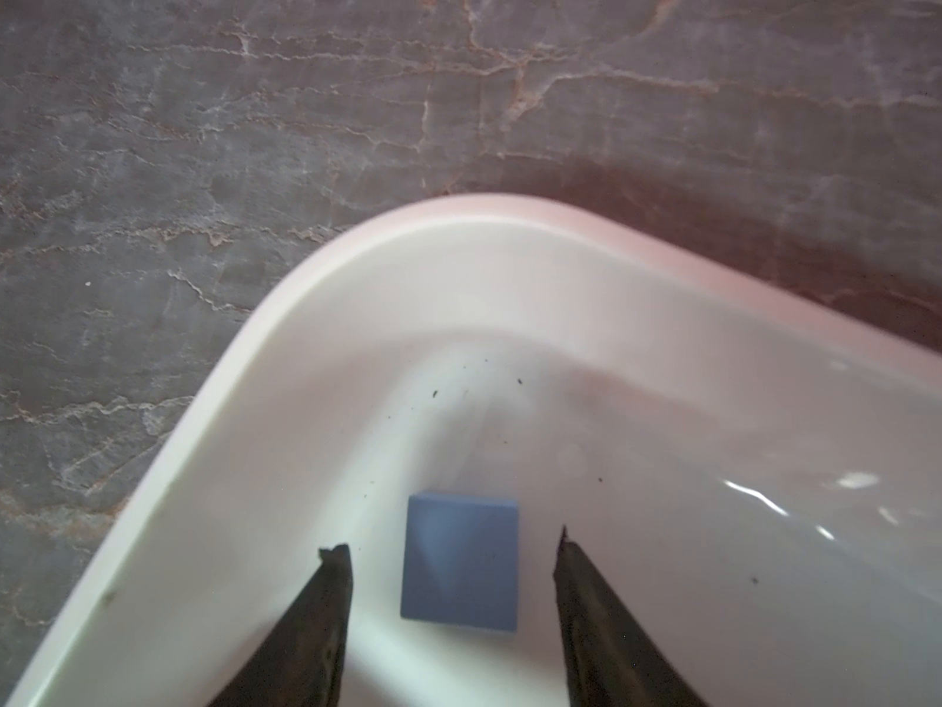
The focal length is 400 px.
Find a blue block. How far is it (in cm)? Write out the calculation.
Location: (462, 531)
Edges: (405, 556), (517, 565)
Span in the image = sqrt((517 - 405)**2 + (565 - 556)**2) = 112 px
True span ~ 2.9 cm
Depth = focal length * true span / span in the image = 400 * 2.9 / 112 = 10.4 cm
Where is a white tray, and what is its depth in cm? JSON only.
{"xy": [776, 467], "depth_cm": 10.0}
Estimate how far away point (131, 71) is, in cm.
19.8
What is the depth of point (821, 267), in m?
0.123
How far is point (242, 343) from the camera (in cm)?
7.4
